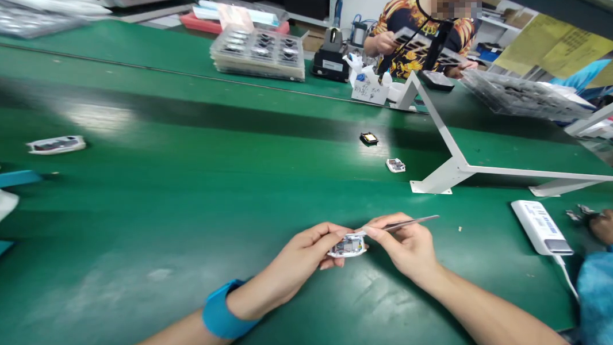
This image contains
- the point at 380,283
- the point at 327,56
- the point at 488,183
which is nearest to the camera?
the point at 380,283

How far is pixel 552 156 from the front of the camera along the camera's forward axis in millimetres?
215

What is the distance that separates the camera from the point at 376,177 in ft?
1.217

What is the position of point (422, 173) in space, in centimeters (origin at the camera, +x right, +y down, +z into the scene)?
(26.6, 0.3, 37.3)

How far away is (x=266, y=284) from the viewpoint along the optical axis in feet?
0.709

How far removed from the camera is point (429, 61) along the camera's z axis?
1.466 feet

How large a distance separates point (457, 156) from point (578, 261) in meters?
0.420

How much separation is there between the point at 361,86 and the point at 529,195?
635 millimetres

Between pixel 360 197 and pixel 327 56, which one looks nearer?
pixel 360 197

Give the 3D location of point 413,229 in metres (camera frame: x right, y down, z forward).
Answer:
(0.130, 0.098, 0.201)

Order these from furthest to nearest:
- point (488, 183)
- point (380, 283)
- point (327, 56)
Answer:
1. point (327, 56)
2. point (488, 183)
3. point (380, 283)

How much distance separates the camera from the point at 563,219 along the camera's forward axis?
26.3 centimetres

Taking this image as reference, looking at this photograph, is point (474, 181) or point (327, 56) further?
point (327, 56)

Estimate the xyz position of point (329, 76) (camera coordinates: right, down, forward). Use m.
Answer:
(0.080, -0.452, 0.665)

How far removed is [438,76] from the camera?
0.397 metres

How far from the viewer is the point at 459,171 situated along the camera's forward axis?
0.232 m

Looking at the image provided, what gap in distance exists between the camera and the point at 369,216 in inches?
12.55

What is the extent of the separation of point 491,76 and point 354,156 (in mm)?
492

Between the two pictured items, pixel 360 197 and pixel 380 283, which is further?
pixel 360 197

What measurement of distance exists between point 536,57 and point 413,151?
46.8cm

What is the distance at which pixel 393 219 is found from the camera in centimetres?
21.7

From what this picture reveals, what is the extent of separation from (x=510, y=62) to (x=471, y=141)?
0.384 meters

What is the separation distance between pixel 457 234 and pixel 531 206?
0.213 meters
